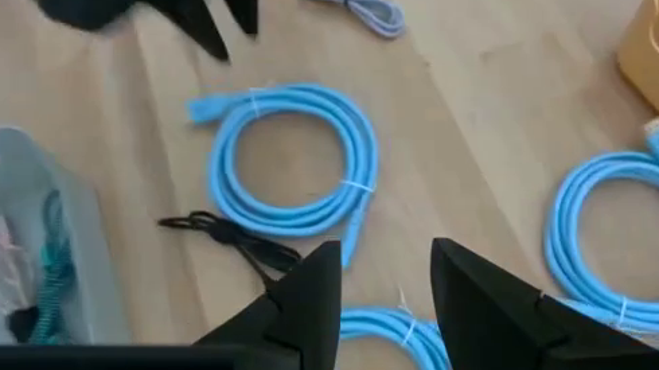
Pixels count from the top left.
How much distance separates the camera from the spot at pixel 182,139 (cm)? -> ~36.7 cm
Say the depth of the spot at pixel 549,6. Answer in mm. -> ~390 mm
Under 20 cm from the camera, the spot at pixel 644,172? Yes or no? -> no
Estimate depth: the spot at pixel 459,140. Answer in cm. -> ~35.1 cm
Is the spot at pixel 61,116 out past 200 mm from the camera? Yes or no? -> yes
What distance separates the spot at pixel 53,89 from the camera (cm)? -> ~39.3 cm
